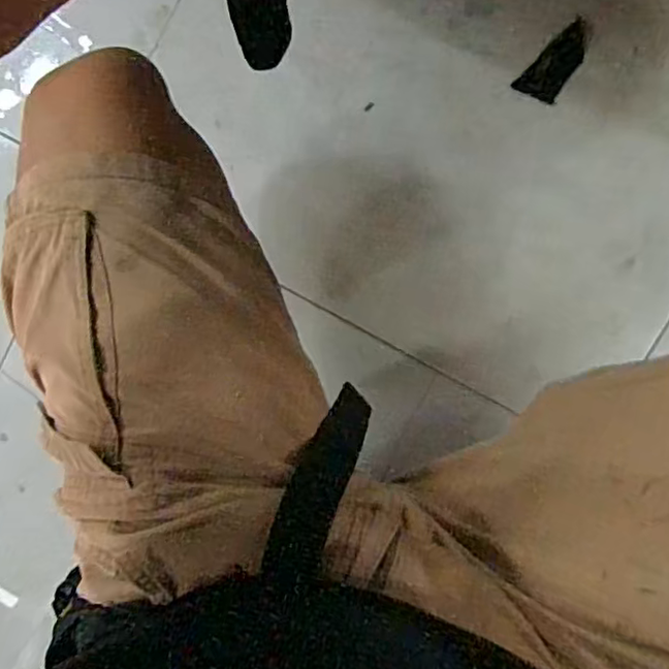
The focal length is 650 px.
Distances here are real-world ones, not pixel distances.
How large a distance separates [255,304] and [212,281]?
0.113ft

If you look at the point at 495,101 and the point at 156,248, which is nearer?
the point at 156,248

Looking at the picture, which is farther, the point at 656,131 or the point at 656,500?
the point at 656,131

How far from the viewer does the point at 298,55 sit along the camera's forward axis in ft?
2.167

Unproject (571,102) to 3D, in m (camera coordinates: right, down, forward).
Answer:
(0.236, -0.233, 0.662)

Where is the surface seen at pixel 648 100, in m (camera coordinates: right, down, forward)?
(0.310, -0.233, 0.665)

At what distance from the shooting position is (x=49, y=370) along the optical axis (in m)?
0.394

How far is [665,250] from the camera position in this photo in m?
0.684

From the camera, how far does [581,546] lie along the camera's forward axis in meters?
0.404

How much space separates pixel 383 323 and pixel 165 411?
0.356 meters

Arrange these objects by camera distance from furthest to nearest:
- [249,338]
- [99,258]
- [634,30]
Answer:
[634,30]
[249,338]
[99,258]

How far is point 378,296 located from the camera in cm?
70.0

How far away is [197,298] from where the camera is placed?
1.307 feet

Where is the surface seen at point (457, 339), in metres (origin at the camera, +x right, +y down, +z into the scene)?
(0.129, 0.004, 0.710)

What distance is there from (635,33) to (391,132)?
25.2 centimetres

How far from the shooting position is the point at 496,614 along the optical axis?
0.391 m

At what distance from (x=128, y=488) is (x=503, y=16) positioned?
56.9 cm

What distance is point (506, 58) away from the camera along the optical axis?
0.657 m

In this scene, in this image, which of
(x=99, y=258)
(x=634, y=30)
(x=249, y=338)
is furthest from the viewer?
(x=634, y=30)

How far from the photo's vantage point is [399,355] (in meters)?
0.711

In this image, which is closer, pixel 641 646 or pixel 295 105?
pixel 641 646

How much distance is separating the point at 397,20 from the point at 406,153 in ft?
0.448

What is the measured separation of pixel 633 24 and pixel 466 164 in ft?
0.671
